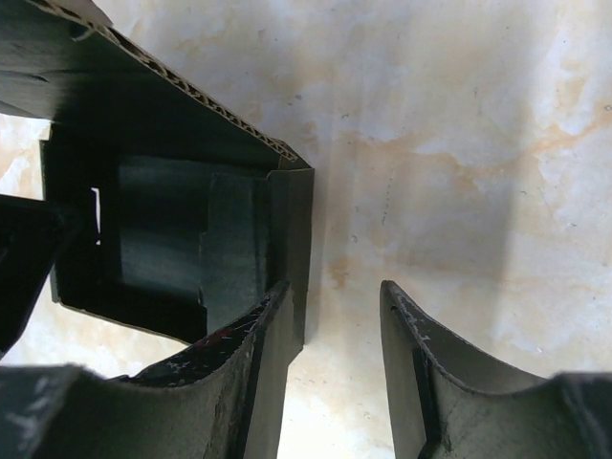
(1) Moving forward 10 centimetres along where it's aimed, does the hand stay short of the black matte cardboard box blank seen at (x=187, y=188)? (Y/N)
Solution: N
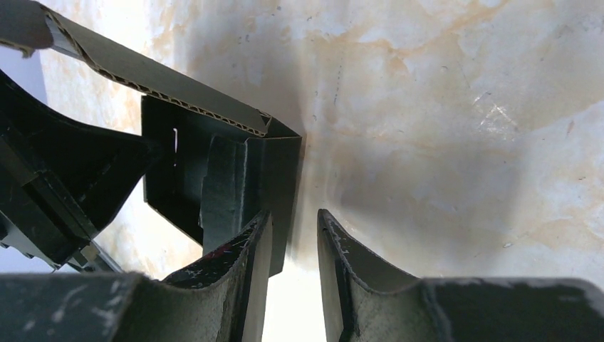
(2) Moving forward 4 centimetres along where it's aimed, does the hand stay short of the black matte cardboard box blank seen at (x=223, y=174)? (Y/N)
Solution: N
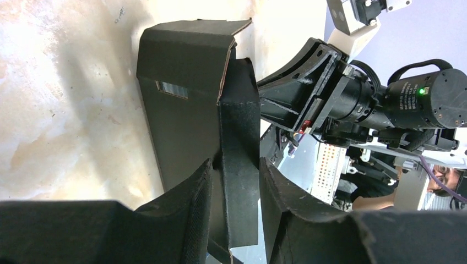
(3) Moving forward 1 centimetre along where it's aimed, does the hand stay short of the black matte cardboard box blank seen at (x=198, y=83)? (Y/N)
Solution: Y
